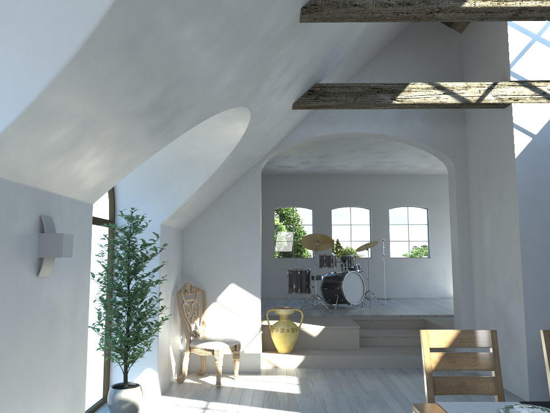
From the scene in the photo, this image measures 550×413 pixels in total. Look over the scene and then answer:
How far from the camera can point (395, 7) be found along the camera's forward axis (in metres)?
3.17

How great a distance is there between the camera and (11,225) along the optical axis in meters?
2.25

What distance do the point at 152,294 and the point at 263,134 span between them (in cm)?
210

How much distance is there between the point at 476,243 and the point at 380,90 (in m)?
2.40

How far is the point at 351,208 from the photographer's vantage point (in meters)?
11.6

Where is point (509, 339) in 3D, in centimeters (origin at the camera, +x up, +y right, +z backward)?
(-144, 255, -518)

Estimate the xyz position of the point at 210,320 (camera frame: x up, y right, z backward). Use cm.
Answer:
(-147, -83, -613)

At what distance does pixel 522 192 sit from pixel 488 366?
272cm

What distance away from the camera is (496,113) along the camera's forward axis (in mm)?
5469

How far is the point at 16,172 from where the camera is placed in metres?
2.23

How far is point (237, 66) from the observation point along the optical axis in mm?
3175

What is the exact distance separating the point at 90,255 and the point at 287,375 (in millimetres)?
3554

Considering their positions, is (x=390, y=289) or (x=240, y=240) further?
(x=390, y=289)

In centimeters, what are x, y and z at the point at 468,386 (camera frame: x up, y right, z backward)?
(-109, 117, -288)

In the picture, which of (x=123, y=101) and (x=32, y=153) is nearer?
(x=32, y=153)

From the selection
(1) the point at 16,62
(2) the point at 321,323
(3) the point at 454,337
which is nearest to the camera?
(1) the point at 16,62

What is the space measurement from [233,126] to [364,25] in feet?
5.45

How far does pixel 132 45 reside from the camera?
2.10 metres

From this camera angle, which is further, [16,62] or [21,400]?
[21,400]

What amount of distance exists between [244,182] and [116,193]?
180 centimetres

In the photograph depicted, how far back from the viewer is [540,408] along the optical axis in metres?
2.18

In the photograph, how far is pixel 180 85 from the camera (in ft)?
9.07

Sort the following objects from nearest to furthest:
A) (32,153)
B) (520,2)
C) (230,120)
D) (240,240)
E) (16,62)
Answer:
(16,62)
(32,153)
(520,2)
(230,120)
(240,240)
